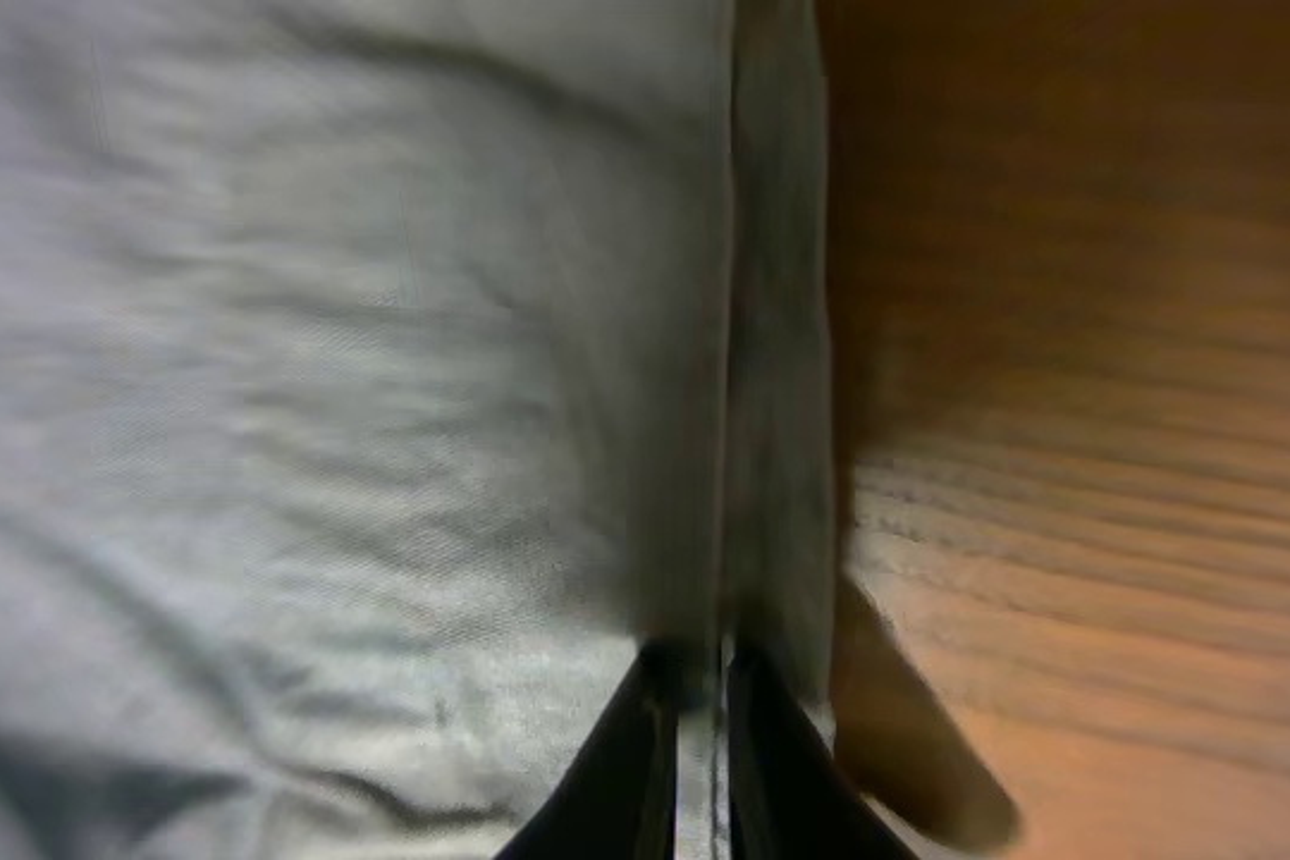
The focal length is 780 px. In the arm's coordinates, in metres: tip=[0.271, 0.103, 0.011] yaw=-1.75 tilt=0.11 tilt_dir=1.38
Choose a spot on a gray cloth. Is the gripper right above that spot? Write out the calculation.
Gray cloth: at (385, 419)
Spot straight below the gripper: (711, 598)
Gap right in the image ≈ -0.047 m
Gap up in the image ≈ 0.026 m
Image right, in the arm's axes = (cos(yaw), sin(yaw)) = (cos(-1.75), sin(-1.75)) = (-0.178, -0.984)
Image up, in the arm's axes = (-sin(yaw), cos(yaw)) = (0.984, -0.178)
Move = gap right · image right + gap up · image up = -0.047 · (-0.178, -0.984) + 0.026 · (0.984, -0.178) = (0.034, 0.042) m
Goal = tip + move = (0.271, 0.103) + (0.034, 0.042) = (0.305, 0.145) m
Length of the move = √(0.034² + 0.042²) = 0.054 m
Lined up (within 0.02 m)? 0.054 ≥ 0.02, so no
